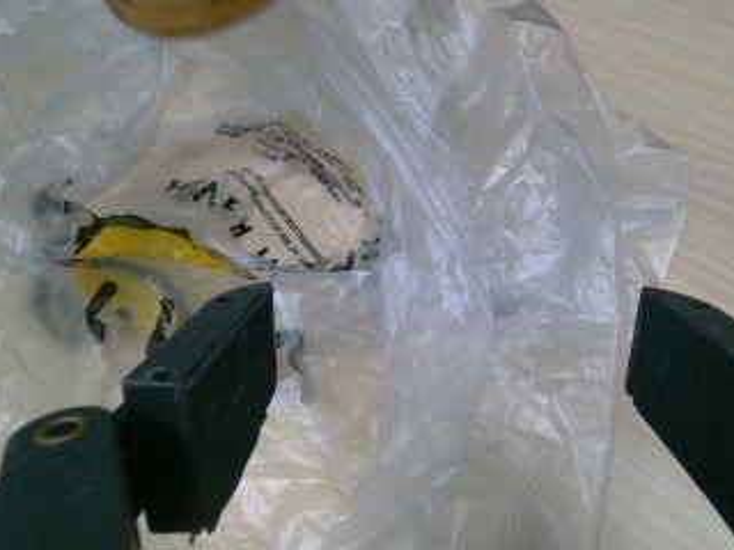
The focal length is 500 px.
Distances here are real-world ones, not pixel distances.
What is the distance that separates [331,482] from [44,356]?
126 millimetres

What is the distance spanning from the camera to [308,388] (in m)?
0.181

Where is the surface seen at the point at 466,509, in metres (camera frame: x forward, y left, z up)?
(0.146, -0.030, -0.070)

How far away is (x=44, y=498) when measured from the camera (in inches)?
1.99

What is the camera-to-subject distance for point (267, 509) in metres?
0.165

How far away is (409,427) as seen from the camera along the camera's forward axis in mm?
161

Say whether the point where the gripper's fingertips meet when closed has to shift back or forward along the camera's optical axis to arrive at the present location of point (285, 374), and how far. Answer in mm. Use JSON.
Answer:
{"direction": "forward", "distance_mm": 73}

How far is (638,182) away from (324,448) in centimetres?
17.3

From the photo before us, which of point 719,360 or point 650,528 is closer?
point 719,360

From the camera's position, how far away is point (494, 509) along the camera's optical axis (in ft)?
0.474

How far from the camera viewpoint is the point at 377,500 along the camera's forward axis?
153 mm

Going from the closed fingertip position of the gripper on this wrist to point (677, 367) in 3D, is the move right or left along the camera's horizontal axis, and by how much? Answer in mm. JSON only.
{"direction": "right", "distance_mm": 33}

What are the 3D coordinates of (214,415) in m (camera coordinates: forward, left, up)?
(0.072, 0.021, -0.020)

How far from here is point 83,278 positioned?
0.213 m

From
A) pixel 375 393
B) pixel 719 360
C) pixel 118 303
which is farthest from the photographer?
pixel 118 303

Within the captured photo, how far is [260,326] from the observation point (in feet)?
0.291

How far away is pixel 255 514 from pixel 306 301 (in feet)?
0.242

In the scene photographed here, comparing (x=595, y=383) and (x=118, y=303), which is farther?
(x=118, y=303)

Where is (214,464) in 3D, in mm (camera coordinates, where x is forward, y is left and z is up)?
(73, 22, -27)

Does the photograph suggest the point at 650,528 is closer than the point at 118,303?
Yes

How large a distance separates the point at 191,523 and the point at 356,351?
0.388ft

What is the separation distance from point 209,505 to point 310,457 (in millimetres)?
104

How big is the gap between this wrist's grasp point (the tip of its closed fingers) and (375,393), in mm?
77

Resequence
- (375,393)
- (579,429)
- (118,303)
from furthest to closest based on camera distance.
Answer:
(118,303) > (375,393) > (579,429)

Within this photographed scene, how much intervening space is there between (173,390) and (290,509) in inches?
4.60

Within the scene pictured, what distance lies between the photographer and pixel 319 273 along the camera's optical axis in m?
0.195

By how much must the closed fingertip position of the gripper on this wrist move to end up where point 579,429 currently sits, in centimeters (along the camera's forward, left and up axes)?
(3.6, -4.8, -4.1)
